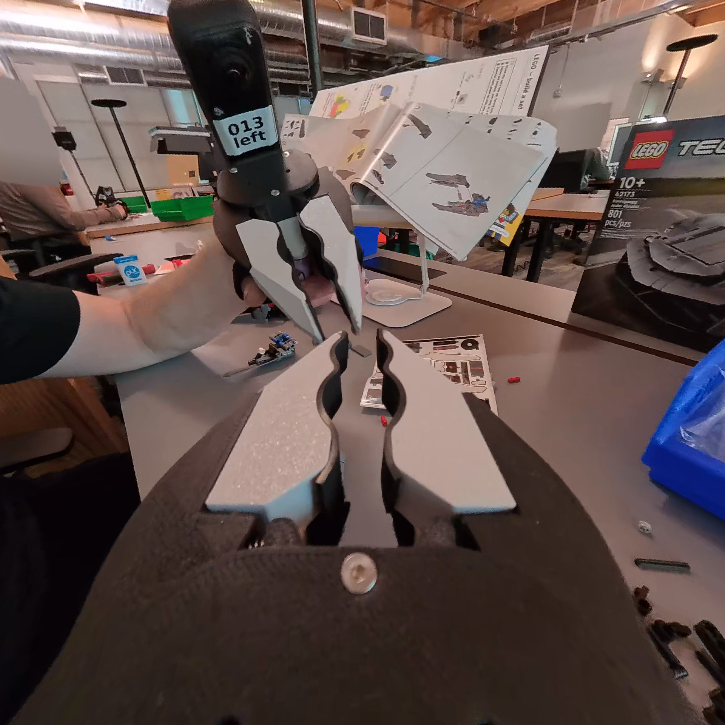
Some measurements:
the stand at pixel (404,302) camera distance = 61 cm
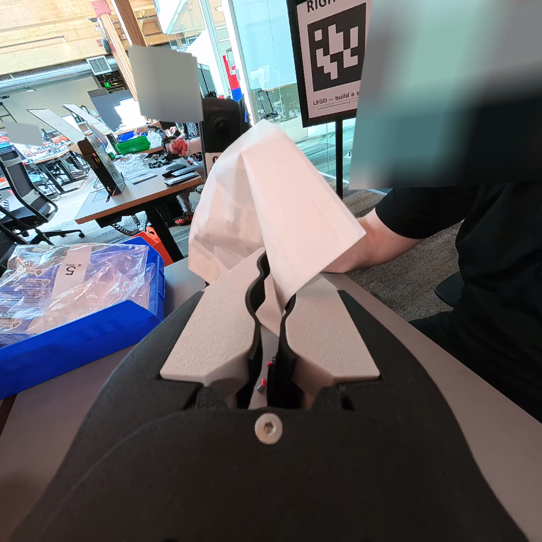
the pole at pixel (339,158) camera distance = 85 cm
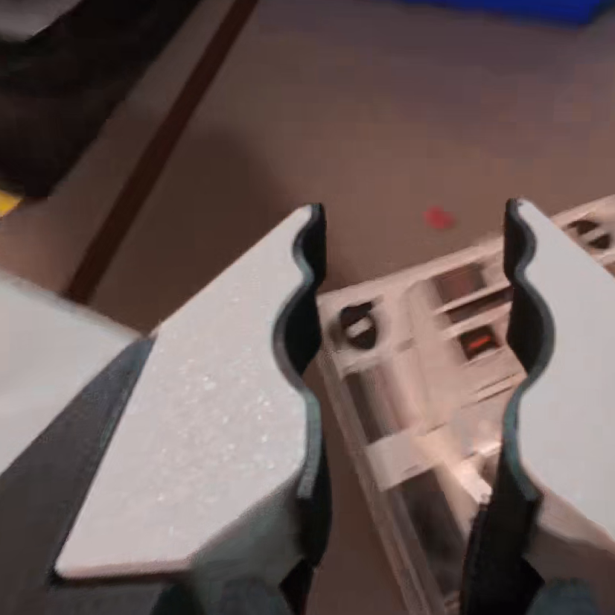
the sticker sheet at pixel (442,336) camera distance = 28 cm
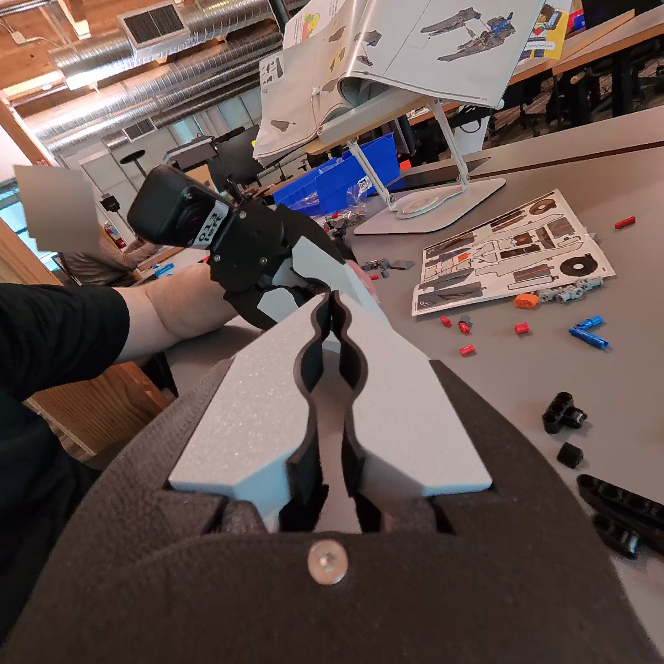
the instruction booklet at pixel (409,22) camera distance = 41 cm
